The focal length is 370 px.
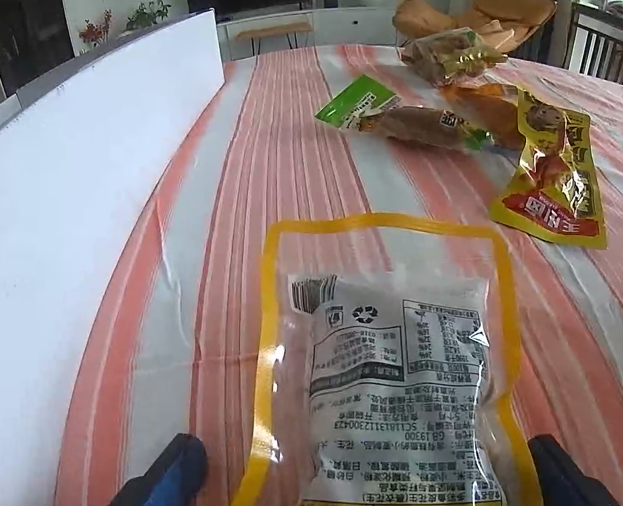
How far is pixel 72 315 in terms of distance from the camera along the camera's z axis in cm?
13.9

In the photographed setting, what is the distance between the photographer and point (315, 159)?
0.236 metres

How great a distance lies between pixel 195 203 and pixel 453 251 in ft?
0.479

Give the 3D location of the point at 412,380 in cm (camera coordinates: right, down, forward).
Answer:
(2.7, 3.5, 9.5)

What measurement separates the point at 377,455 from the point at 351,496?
0.49 inches

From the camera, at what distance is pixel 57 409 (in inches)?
4.53

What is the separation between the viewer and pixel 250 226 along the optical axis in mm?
190

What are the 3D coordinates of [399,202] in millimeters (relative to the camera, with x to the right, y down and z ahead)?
(45, -27, 192)

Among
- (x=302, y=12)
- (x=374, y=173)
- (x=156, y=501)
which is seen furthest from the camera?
(x=302, y=12)

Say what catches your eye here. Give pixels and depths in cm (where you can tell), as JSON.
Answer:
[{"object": "white board", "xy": [25, 254]}, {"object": "yellow-edged clear peanut pack", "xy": [388, 429]}, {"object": "orange pack", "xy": [484, 106], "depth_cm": 26.9}, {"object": "green-topped pack", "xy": [400, 118], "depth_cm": 23.6}]

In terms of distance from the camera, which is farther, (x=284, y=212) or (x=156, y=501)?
(x=284, y=212)

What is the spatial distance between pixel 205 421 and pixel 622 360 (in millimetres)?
164

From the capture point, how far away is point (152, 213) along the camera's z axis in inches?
8.51

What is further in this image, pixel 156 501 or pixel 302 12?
pixel 302 12

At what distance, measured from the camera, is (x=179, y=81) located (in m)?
0.281

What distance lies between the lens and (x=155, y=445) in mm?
109

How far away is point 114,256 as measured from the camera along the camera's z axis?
0.183 metres

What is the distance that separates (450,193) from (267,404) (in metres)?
0.149
